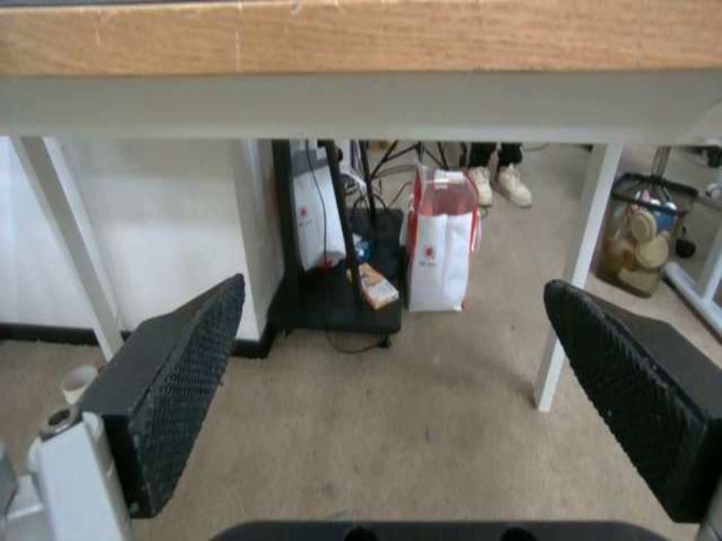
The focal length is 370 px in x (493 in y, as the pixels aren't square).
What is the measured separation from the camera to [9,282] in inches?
44.82

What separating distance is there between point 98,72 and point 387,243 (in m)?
1.269

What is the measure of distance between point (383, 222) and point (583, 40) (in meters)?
1.393

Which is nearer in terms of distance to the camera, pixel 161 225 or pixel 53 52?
pixel 53 52

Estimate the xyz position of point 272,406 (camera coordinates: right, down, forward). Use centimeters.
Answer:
(-24.2, 27.7, 99.8)

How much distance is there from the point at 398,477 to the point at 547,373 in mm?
434

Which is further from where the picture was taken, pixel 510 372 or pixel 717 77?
pixel 510 372

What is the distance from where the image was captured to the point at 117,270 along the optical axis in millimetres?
1072

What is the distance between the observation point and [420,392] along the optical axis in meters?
1.006

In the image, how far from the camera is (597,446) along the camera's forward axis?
0.865m

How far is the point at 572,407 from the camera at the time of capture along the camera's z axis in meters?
0.950

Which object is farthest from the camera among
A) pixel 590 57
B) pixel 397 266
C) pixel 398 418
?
pixel 397 266

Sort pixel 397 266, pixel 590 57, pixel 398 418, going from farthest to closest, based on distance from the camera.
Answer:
pixel 397 266 → pixel 398 418 → pixel 590 57

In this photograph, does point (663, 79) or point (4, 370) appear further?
point (4, 370)

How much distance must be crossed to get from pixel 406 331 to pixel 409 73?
105.2 cm

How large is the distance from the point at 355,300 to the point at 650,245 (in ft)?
3.483

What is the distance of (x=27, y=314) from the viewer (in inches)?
46.71

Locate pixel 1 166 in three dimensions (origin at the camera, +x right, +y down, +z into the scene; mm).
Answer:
(-964, -213, 977)

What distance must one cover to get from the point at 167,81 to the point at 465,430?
35.12 inches

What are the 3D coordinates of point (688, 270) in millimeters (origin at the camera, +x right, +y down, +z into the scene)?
(1311, -4, 1450)

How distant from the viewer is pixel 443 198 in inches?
46.01

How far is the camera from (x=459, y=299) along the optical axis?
1255 millimetres

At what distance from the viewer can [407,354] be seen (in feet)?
3.652
